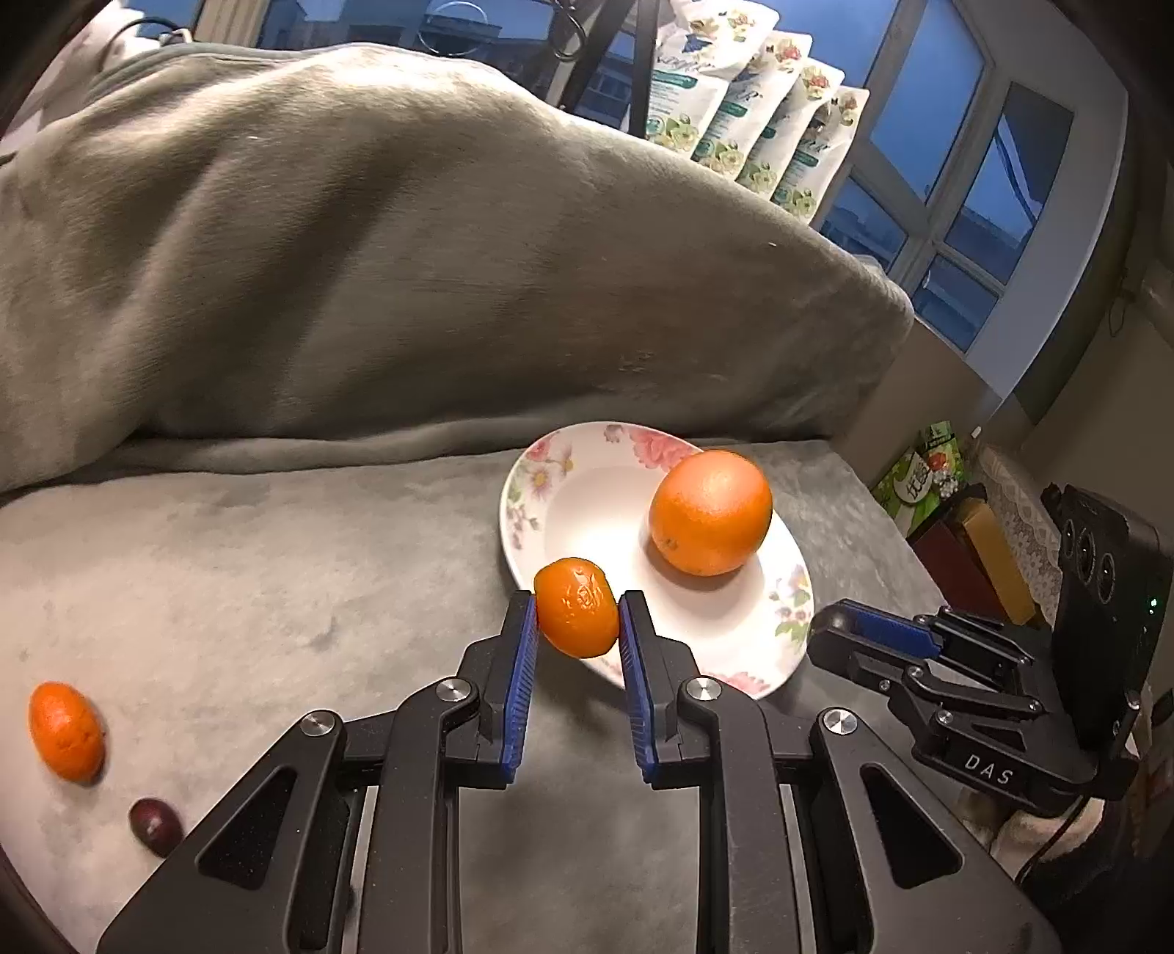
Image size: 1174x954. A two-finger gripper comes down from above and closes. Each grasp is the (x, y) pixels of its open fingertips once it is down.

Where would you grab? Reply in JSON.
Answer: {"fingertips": [[646, 473], [768, 569]]}

